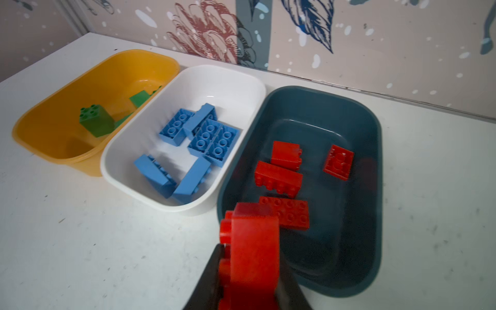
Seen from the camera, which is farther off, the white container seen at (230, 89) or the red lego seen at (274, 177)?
the white container
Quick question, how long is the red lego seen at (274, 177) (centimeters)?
6.2cm
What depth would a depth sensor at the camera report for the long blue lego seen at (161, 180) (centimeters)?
23.6cm
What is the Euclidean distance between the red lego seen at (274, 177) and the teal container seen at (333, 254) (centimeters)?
11.1cm
